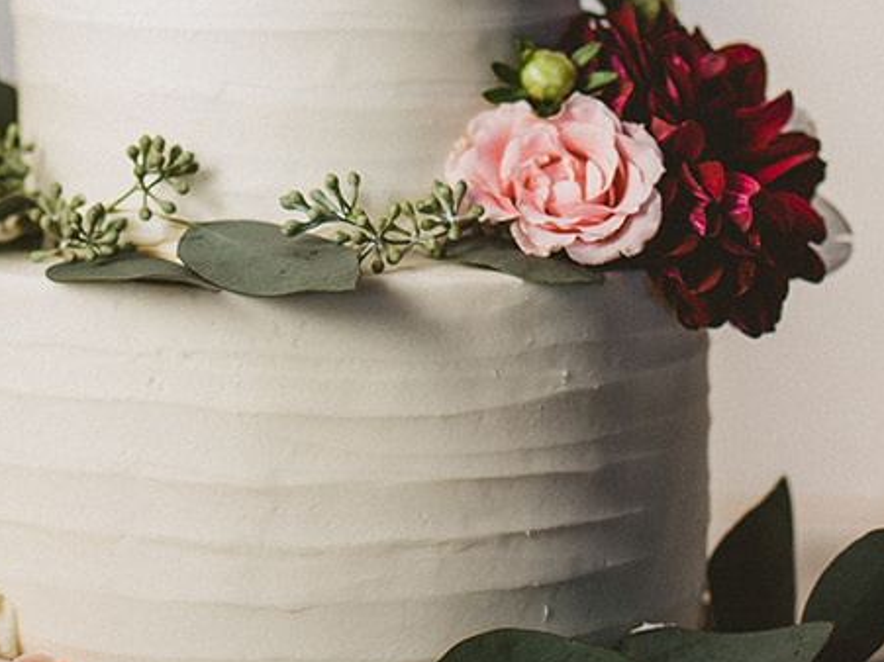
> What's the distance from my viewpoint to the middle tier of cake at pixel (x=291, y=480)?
90 centimeters
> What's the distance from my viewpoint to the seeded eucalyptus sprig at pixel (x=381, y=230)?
92 centimeters
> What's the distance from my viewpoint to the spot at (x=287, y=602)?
90 centimeters
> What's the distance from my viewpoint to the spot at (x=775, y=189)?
94 centimeters
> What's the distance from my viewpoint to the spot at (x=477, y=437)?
91 centimeters
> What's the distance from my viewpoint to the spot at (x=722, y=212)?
93 centimeters
